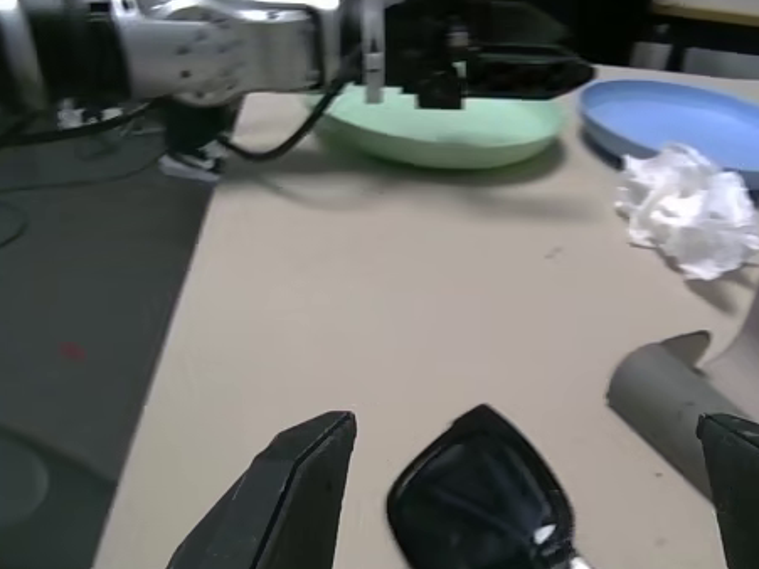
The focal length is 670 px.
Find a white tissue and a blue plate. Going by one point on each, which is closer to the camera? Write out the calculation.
White tissue: pixel (687, 209), depth ≈ 37.5 cm
Blue plate: pixel (630, 116), depth ≈ 56.1 cm
Depths: 37.5 < 56.1
Closer: white tissue
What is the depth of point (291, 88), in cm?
37.1
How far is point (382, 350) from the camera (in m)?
0.284
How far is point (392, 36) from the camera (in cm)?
35.2
